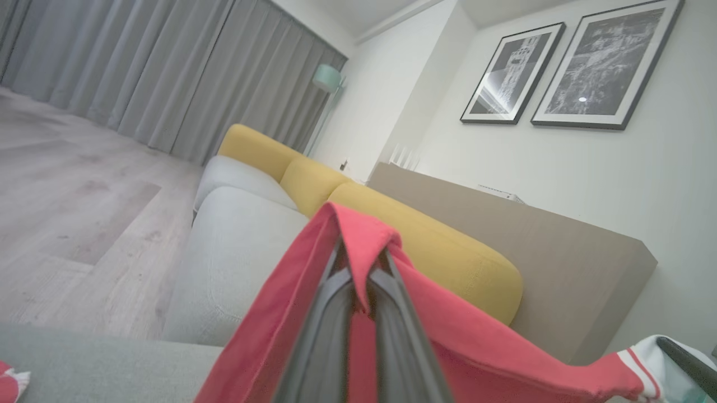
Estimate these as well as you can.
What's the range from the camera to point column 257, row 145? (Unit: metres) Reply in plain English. Point column 257, row 145 is at a depth of 2.61 m.
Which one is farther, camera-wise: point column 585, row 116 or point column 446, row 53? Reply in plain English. Of point column 585, row 116 and point column 446, row 53, the one with the larger depth is point column 446, row 53.
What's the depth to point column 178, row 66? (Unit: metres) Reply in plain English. From where the picture was taken, point column 178, row 66 is about 2.85 m away.
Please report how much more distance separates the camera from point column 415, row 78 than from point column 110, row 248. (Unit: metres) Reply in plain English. The depth gap between point column 110, row 248 and the farther point column 415, row 78 is 0.97 m.
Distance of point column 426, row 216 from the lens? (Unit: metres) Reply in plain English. The camera sees point column 426, row 216 at a depth of 1.10 m.
